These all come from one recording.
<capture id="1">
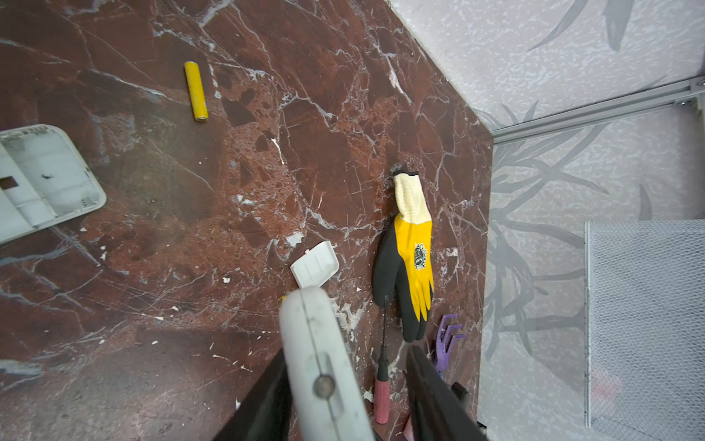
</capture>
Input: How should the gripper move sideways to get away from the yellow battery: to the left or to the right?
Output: right
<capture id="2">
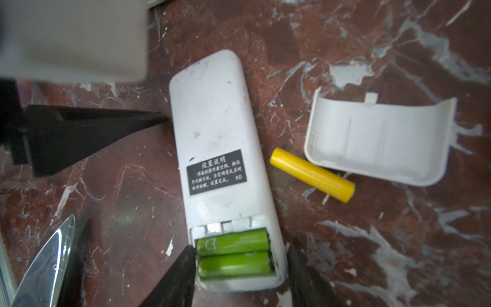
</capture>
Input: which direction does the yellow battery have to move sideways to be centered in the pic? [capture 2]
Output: left
